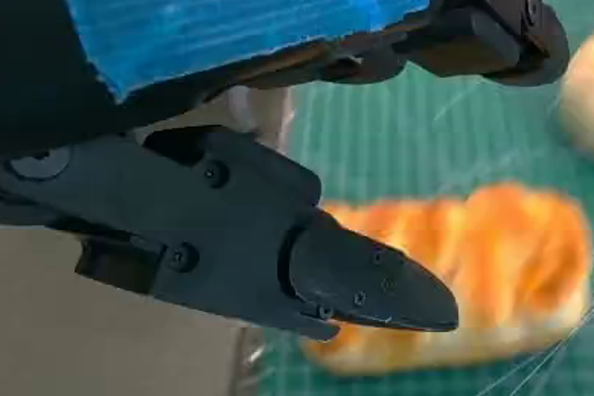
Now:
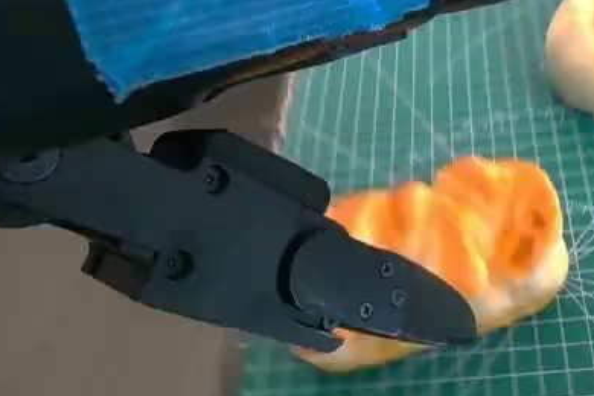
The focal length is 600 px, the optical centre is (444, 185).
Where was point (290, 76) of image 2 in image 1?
[291, 95]
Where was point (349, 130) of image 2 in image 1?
[358, 162]
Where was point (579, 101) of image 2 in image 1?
out of view
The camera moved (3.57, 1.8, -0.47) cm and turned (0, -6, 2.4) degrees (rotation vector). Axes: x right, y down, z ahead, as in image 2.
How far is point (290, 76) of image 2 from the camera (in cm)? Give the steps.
Same point in image 1: (291, 95)
Lens distortion: small
Corrected for the turn = (291, 95) rotated by (0, 6, -2.4) degrees = (353, 102)
Shift in x = 353 - 290 = 63 px
Pixels from centre = 353 - 444 = -91 px
Depth = (focal length × move right - pixels from centre × move ahead) / shift = (600 × 3.57 - (-91) × (-0.47)) / 63 = (2142 - 42.77) / 63 = 2099.23 / 63 = 33.3 cm
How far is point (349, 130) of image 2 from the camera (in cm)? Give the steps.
Same point in image 1: (358, 162)
Lens distortion: small
Corrected for the turn = (358, 162) rotated by (0, 6, -2.4) degrees = (421, 164)
Shift in x = 421 - 349 = 72 px
Pixels from centre = 421 - 444 = -23 px
Depth = (focal length × move right - pixels from centre × move ahead) / shift = (600 × 3.57 - (-23) × (-0.47)) / 72 = (2142 - 10.81) / 72 = 2131.19 / 72 = 29.6 cm
